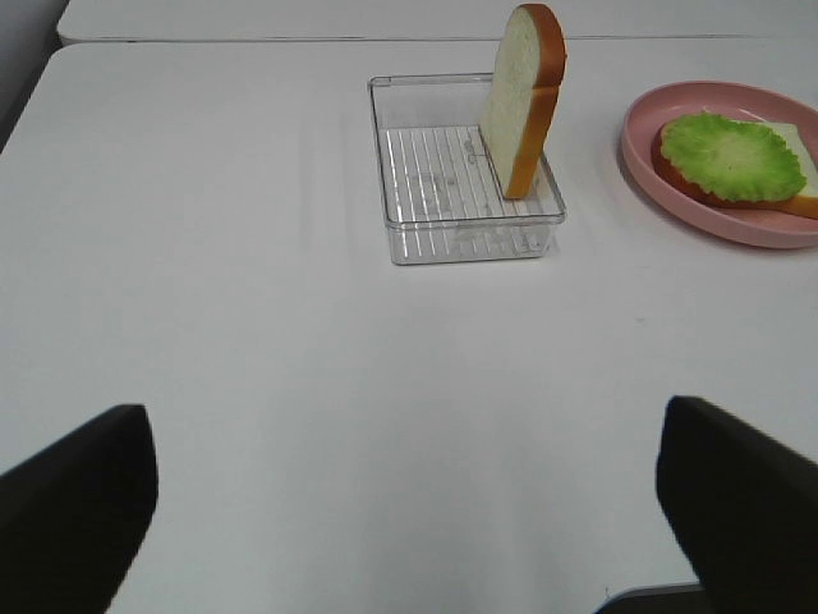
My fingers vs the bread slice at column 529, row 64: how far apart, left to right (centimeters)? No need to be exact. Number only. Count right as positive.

10

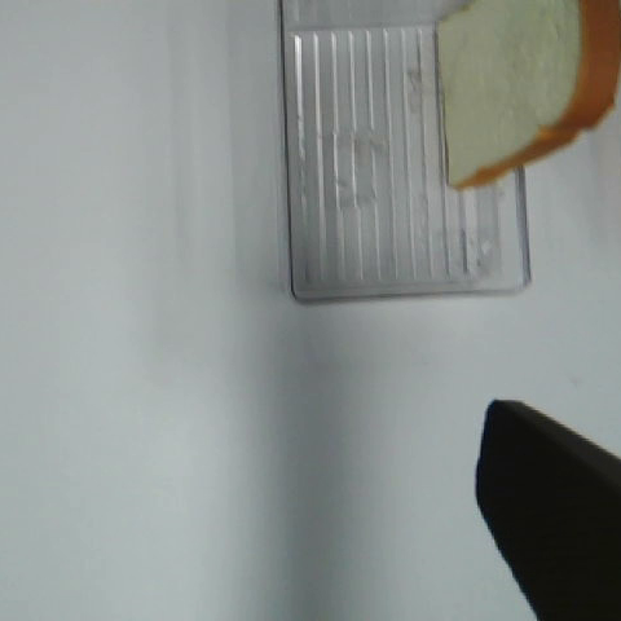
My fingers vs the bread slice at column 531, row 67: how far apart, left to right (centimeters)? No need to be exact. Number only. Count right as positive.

15

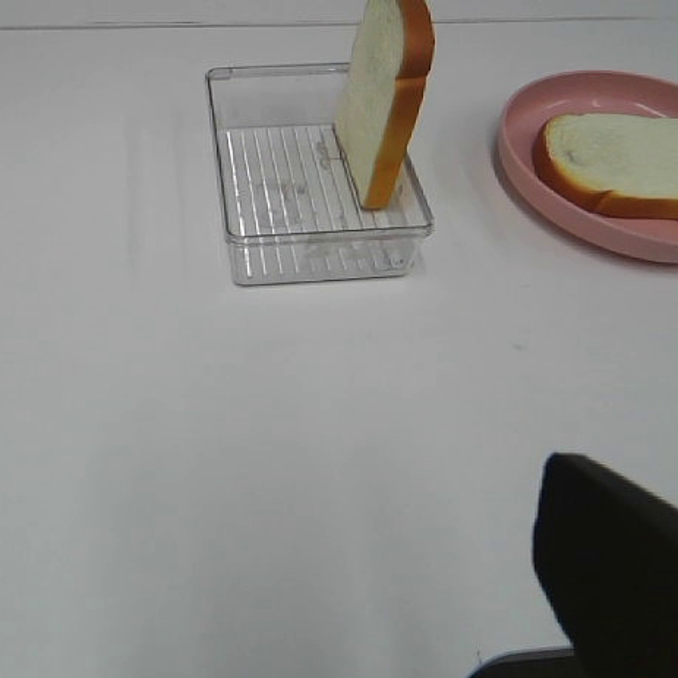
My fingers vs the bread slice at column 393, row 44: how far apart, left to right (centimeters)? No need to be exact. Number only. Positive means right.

10

